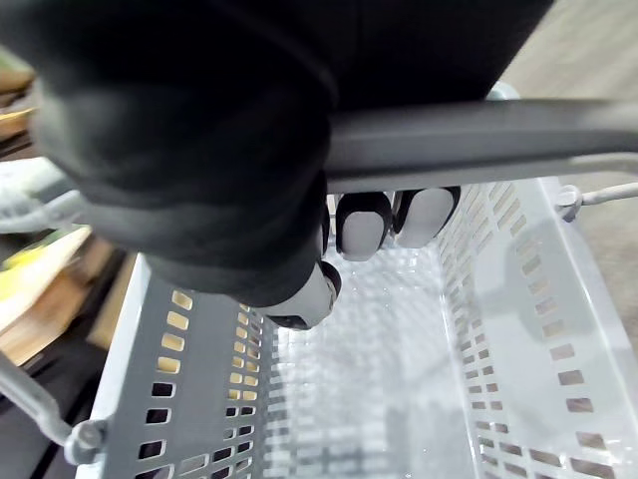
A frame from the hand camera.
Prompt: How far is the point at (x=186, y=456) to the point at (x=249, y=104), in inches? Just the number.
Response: 8.2

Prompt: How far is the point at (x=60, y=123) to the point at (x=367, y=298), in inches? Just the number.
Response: 12.9

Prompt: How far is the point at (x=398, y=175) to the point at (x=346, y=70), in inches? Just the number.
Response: 1.0

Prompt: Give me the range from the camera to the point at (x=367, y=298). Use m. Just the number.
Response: 0.347

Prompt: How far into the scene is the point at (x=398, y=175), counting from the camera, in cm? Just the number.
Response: 6.8

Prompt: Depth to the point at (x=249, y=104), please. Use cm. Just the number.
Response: 4.4

